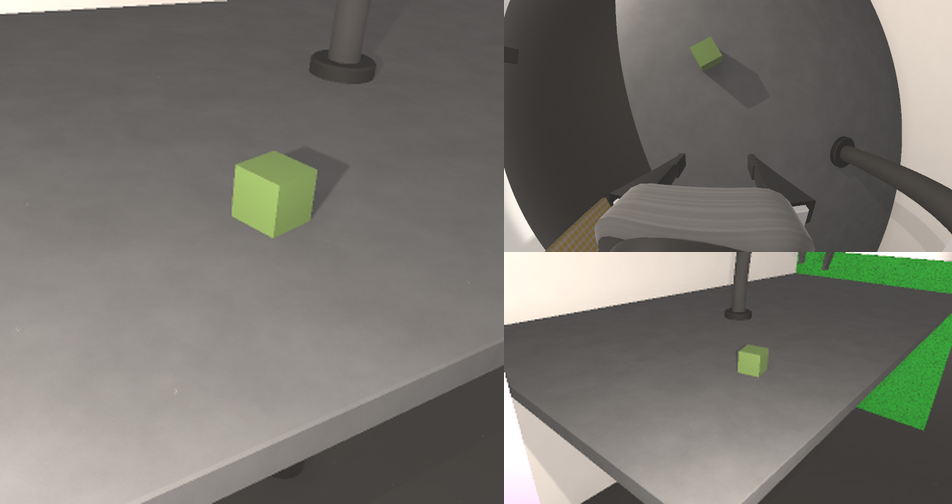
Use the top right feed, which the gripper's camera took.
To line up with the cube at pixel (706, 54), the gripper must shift left.
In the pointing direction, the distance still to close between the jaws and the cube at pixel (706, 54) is 6.3 in.
